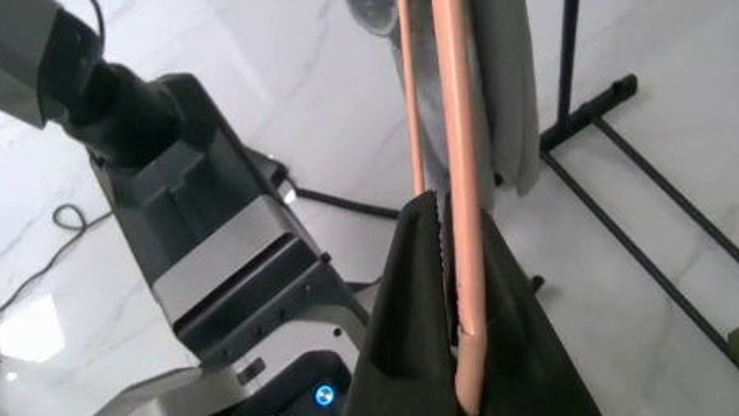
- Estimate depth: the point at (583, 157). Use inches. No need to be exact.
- 45 in
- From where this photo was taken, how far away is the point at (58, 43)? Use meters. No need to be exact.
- 0.43 m
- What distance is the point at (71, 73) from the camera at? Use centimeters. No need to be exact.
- 45 cm
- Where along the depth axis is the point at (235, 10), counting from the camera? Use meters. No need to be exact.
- 1.67 m
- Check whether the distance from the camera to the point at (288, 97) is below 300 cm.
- yep
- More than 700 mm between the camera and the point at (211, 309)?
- nope
